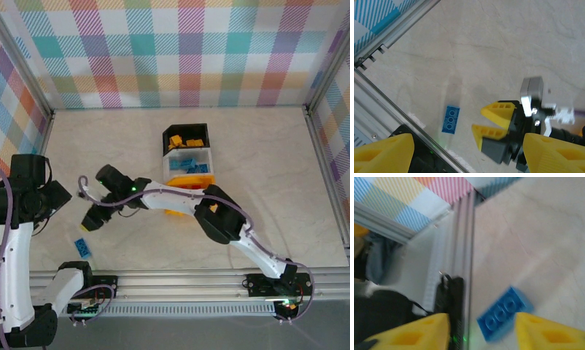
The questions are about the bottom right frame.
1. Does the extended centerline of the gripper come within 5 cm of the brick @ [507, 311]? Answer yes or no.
no
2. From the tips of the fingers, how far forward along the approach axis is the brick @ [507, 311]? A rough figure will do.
7 cm
